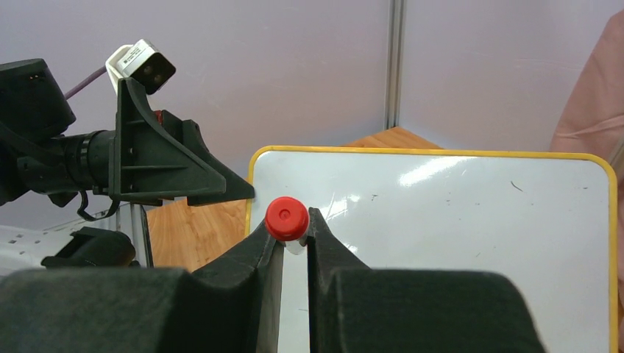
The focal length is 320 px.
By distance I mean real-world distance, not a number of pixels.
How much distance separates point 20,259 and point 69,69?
0.350 metres

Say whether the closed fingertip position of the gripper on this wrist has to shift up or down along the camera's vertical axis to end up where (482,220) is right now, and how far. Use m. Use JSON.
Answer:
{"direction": "down", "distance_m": 0.024}

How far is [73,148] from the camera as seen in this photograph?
29.2 cm

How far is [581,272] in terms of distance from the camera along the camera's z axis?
28.0 cm

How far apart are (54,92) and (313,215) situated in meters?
0.288

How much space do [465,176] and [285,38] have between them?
55.8 centimetres

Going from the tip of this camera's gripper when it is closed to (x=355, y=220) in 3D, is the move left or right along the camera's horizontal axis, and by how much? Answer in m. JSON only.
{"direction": "right", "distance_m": 0.053}

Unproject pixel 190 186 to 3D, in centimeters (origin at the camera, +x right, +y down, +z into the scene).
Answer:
(-9.5, 1.0, 25.5)

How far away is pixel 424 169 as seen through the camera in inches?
12.34

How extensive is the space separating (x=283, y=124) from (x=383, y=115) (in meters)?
0.332

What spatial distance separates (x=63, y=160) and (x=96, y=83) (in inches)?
14.82

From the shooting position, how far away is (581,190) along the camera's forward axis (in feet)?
0.926

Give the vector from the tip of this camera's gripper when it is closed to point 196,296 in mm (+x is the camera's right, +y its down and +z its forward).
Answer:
(-9, -3, -107)

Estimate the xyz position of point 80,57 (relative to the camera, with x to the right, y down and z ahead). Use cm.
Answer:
(-40.9, -20.9, 56.0)

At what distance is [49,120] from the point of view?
279 millimetres

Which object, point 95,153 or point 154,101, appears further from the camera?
point 154,101

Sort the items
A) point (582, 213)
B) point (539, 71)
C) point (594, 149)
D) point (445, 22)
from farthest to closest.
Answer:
point (445, 22)
point (539, 71)
point (594, 149)
point (582, 213)

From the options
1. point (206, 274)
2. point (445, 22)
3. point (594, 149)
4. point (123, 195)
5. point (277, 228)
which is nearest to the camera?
point (206, 274)

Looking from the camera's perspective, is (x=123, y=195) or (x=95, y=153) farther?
(x=95, y=153)

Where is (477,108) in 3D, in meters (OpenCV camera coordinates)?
(0.380, -0.149, 0.708)

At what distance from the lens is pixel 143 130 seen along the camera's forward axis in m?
0.260

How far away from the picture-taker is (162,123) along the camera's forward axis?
320mm

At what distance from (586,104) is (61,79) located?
818mm

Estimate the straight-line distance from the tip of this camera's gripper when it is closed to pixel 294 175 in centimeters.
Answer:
19.2

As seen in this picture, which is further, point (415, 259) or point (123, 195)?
point (415, 259)

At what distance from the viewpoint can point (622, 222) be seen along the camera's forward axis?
377 millimetres

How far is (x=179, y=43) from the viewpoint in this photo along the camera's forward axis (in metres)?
0.623
